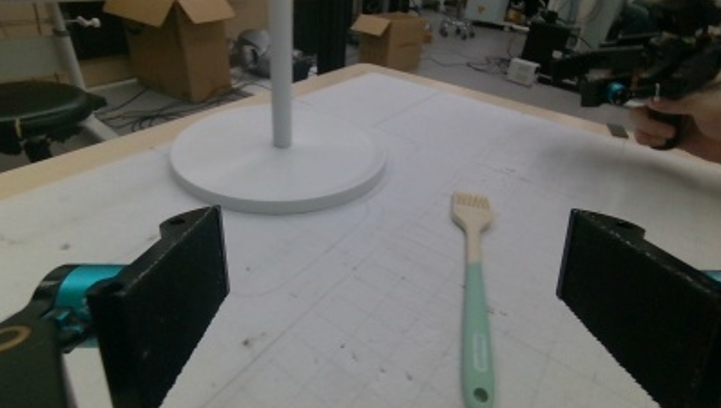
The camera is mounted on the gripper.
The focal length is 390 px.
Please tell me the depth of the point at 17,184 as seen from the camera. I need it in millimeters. 320
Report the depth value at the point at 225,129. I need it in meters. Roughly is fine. 0.41
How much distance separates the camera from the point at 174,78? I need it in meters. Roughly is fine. 2.11
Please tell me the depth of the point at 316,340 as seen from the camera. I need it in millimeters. 220
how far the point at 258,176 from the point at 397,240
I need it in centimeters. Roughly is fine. 13
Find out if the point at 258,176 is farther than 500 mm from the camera No
